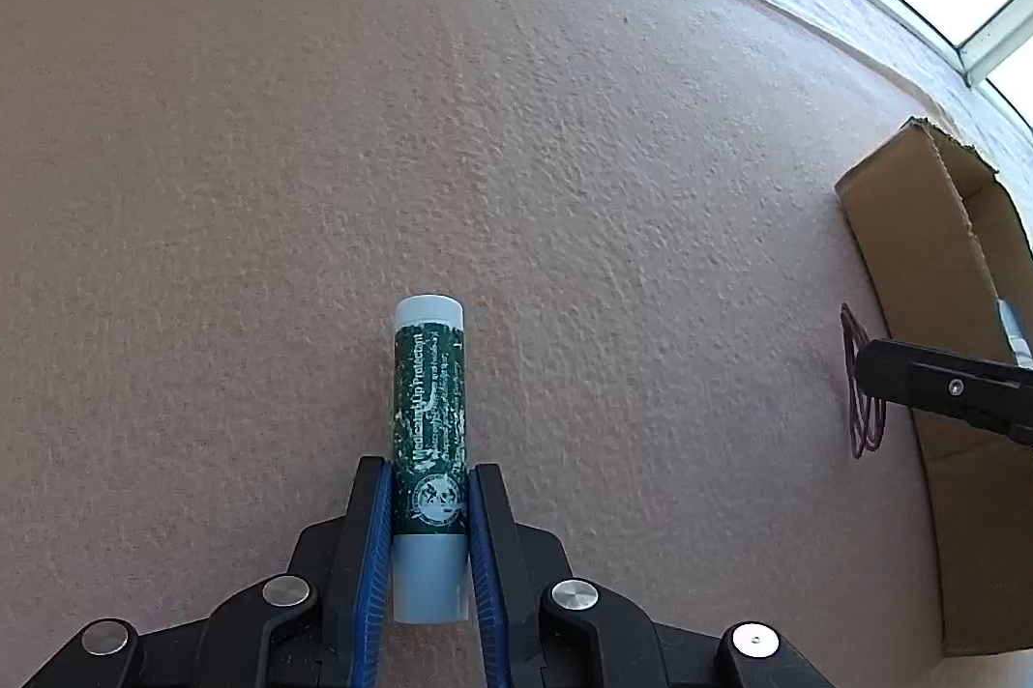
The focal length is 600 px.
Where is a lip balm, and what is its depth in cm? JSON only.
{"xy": [427, 406], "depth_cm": 12.2}
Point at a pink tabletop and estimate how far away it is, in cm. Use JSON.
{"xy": [134, 165], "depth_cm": 14.7}
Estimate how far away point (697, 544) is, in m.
0.153
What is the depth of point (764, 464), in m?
0.172
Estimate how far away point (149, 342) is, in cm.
13.1
